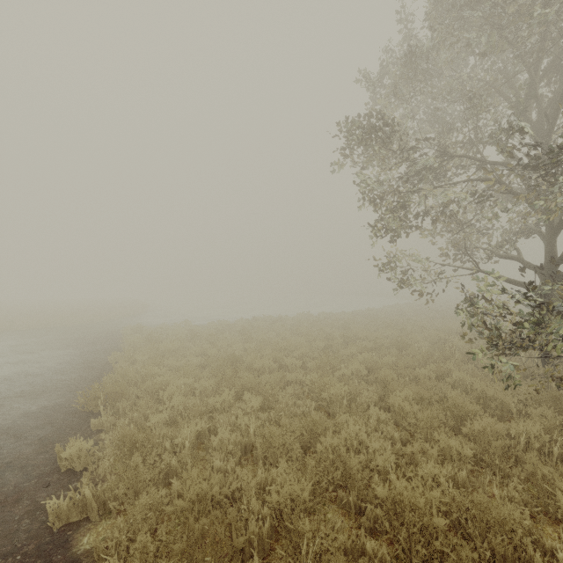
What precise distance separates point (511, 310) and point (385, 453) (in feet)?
11.3

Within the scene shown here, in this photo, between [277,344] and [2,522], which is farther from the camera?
[277,344]

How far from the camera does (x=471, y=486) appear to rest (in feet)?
12.3

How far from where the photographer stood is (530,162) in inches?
217

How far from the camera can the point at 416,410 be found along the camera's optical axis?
5387 mm

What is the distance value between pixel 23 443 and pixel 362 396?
6.60 metres

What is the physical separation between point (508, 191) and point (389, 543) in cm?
820

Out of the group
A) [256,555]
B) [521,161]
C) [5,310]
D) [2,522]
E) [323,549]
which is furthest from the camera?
[5,310]

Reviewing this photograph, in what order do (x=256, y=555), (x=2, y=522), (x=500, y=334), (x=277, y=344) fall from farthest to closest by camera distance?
1. (x=277, y=344)
2. (x=500, y=334)
3. (x=2, y=522)
4. (x=256, y=555)

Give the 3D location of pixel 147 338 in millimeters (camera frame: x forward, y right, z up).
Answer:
(11977, -5708, -2414)

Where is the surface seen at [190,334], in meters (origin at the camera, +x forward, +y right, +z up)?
(14.04, -4.54, -2.65)

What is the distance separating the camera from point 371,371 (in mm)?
8438

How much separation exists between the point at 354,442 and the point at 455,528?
134 cm

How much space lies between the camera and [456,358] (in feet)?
27.0

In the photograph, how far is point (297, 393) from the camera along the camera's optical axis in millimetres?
6922

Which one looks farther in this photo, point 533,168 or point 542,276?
point 542,276

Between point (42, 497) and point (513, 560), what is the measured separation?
563 centimetres

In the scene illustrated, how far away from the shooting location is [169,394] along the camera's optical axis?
616cm

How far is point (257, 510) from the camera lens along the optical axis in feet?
10.4

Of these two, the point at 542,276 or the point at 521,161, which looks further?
the point at 542,276

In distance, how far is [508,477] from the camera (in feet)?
12.9
